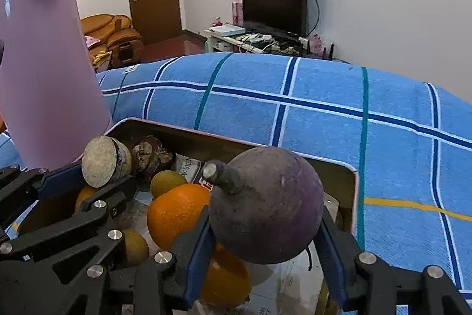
Which side of centre, left or right, is the only one the part of the blue checked cloth seen at (x=462, y=190) is absent from?
Answer:
Left
If I add a logo on one half, which half makes it overlap the part of the blue checked cloth seen at (x=462, y=190), right or left?
Answer:
Right
